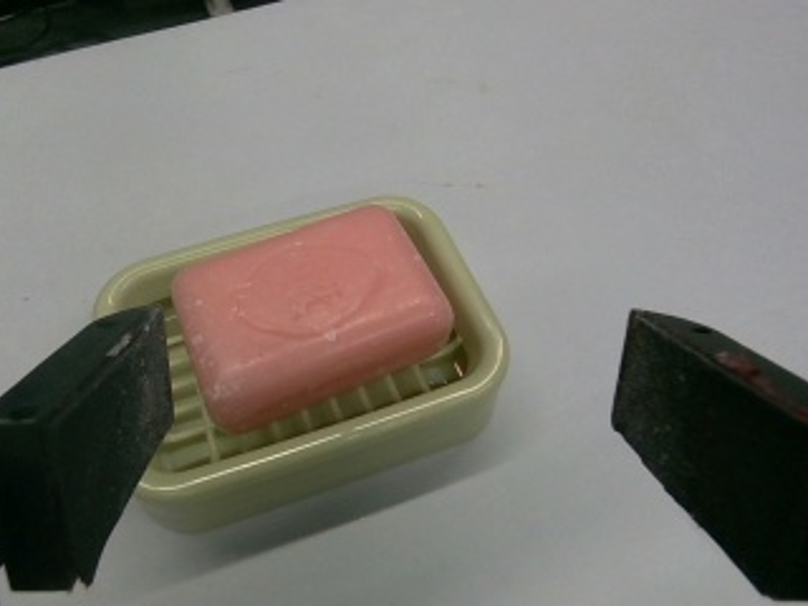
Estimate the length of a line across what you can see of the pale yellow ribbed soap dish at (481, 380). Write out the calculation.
Actual span ≈ 9.0 cm
Edges: (265, 226), (342, 483)
Apparent span = √((342 − 265)² + (483 − 226)²) = 268 px
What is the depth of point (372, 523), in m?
0.170
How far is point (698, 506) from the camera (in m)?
0.077
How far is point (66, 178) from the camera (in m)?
0.255
